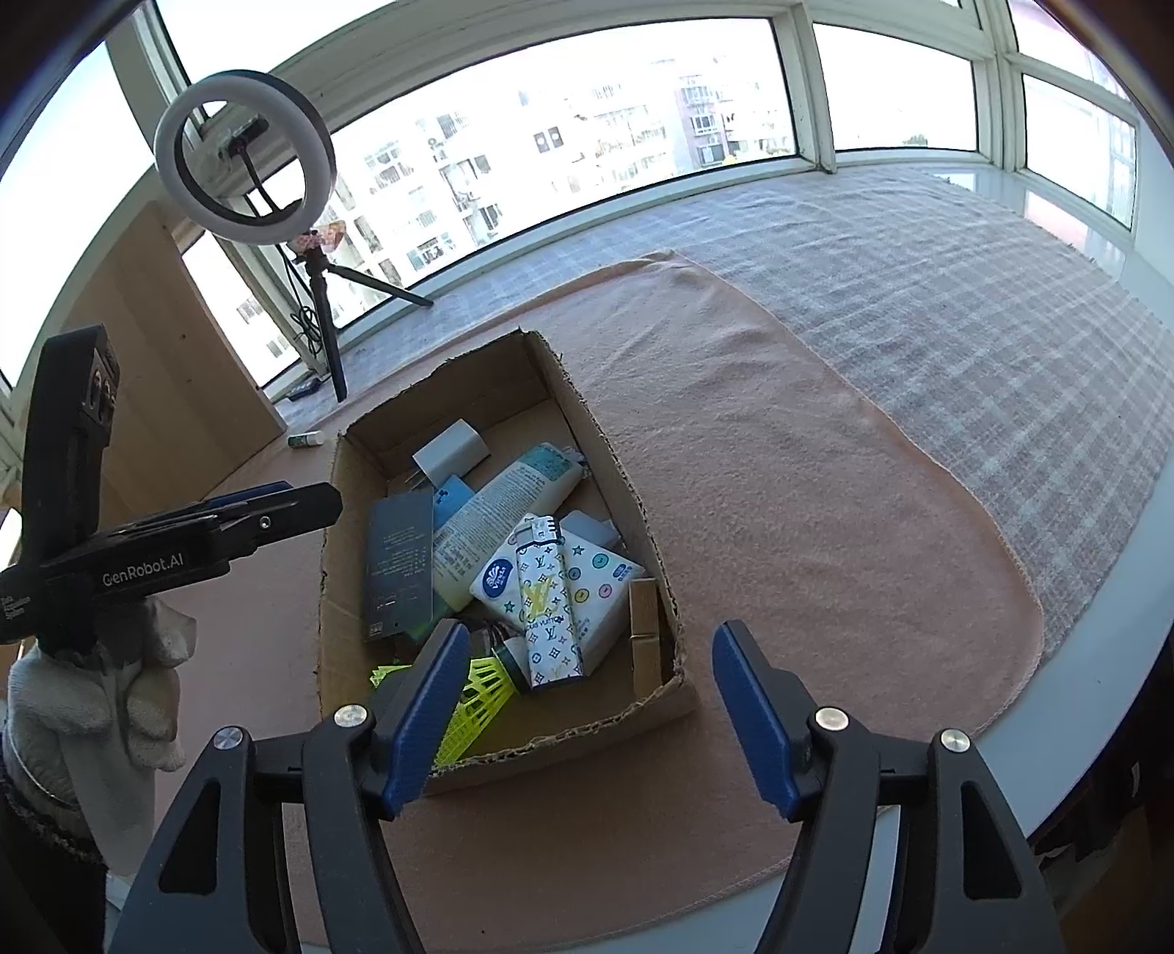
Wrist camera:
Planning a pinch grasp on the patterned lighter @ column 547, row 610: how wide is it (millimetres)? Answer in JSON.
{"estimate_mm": 22}
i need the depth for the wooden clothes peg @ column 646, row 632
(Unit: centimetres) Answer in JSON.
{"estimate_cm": 18.5}
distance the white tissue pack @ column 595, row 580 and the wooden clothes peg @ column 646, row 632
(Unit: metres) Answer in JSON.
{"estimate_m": 0.034}
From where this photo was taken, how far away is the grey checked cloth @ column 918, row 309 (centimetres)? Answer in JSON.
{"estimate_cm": 29.6}
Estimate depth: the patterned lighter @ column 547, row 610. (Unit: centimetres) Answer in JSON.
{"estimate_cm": 18.9}
